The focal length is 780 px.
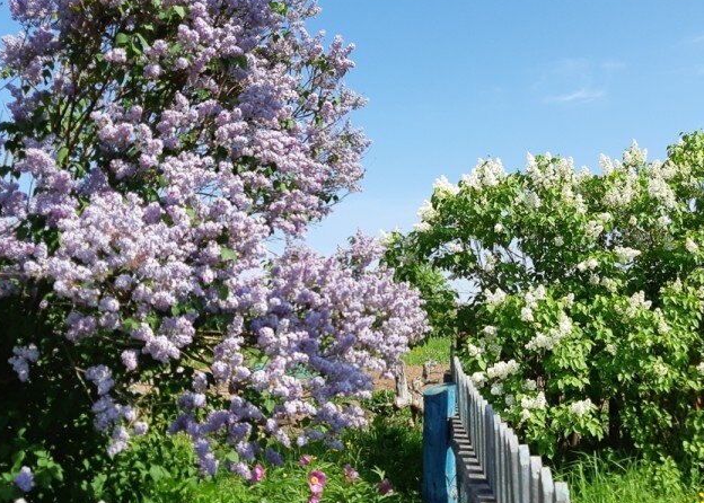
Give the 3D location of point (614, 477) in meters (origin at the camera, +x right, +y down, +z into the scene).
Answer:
(1.92, 1.66, 5.56)

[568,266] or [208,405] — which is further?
[568,266]

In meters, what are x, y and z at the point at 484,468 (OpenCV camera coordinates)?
(0.62, 1.02, 3.60)

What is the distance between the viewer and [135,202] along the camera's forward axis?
10.2 feet

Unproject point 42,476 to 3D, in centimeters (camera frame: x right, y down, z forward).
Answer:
(-128, 93, 330)

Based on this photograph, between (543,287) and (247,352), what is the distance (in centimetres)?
343

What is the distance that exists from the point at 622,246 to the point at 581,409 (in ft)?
5.76

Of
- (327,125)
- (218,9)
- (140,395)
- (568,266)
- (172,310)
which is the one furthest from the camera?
(568,266)

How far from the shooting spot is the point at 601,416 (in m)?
6.53

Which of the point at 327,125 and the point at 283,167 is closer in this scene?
the point at 283,167

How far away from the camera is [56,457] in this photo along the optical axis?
12.4 ft

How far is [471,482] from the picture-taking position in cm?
356

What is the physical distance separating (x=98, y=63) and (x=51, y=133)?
1.30 ft

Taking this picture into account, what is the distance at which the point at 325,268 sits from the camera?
3450 mm

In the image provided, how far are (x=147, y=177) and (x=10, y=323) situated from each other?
0.85 m

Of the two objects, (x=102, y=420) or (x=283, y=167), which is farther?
(x=283, y=167)

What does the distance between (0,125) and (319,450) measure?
4.19 m

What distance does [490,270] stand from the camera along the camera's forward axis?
6.87 metres

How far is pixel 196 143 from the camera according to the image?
12.8 ft

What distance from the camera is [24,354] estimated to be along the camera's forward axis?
3.20 metres

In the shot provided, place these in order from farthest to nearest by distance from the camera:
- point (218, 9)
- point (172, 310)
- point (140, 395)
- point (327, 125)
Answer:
point (327, 125), point (218, 9), point (140, 395), point (172, 310)

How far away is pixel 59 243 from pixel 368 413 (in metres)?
5.42

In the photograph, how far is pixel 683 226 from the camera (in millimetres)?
6611
